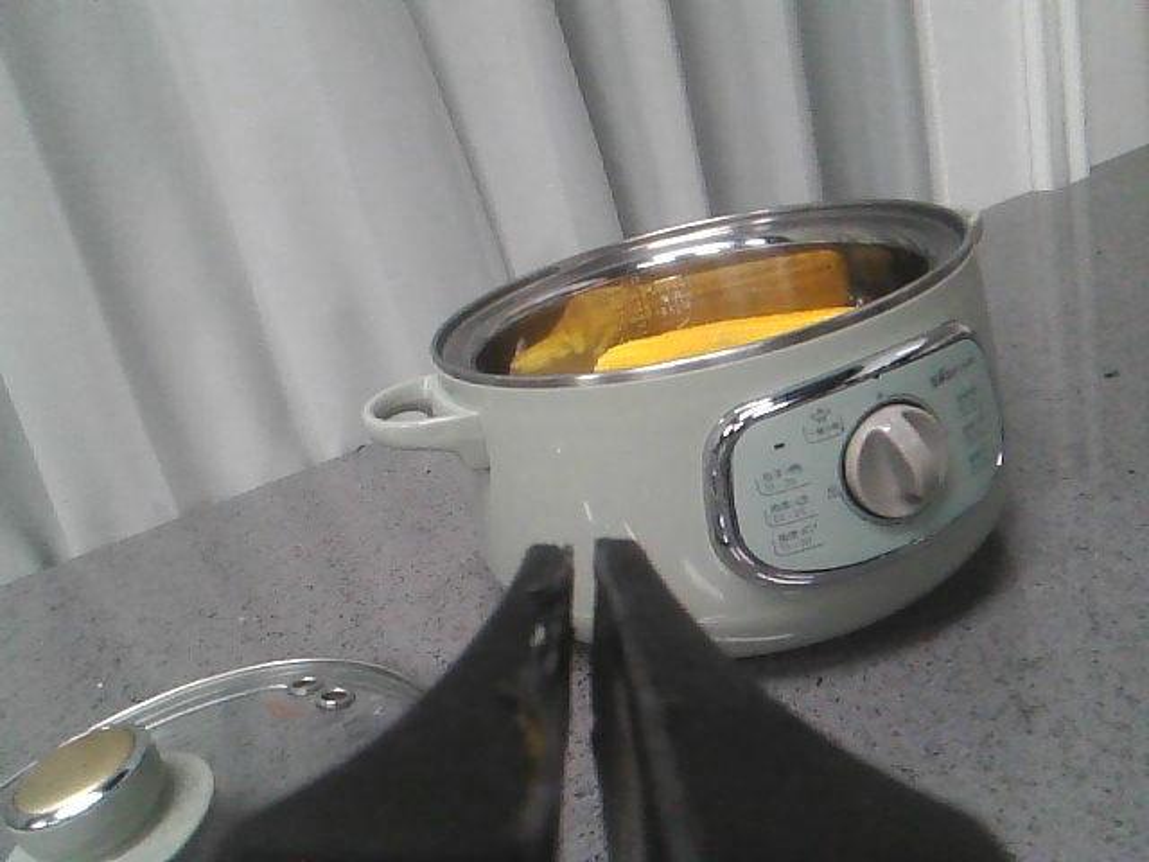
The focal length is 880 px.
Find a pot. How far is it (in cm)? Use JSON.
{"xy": [751, 395], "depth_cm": 29.8}
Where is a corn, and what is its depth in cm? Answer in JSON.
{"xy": [636, 306], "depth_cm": 50.4}
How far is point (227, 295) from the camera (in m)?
0.65
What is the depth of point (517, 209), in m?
0.72
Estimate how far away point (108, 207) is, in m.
0.61
